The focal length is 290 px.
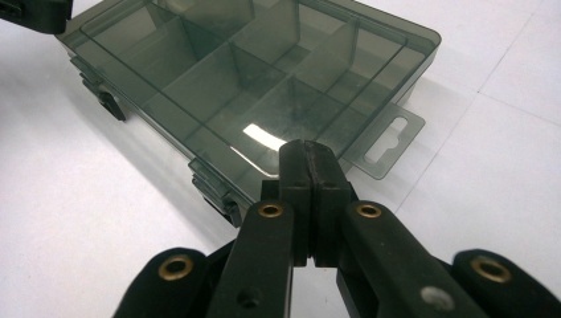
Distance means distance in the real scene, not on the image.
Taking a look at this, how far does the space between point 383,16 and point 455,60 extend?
78 millimetres

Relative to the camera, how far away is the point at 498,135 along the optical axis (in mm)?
169

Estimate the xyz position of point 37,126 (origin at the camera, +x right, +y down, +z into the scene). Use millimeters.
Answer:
(-174, -23, 205)

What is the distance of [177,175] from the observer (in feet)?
0.571

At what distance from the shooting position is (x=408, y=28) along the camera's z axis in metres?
0.156

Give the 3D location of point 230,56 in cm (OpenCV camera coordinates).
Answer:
(-3.0, -6.2, 17.5)

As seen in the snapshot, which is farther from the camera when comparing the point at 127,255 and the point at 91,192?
the point at 91,192

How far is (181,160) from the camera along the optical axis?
0.179m

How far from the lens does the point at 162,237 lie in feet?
0.507

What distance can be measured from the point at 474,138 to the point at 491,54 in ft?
0.258

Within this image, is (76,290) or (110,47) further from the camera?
(110,47)

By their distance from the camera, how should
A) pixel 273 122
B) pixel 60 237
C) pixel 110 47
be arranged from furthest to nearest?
pixel 110 47
pixel 60 237
pixel 273 122

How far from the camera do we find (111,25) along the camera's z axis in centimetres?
20.2

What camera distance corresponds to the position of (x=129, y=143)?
0.622ft

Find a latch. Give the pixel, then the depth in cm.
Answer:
(109, 102), 18.4 cm

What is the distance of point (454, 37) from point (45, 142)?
305 mm

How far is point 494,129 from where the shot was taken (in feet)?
0.564
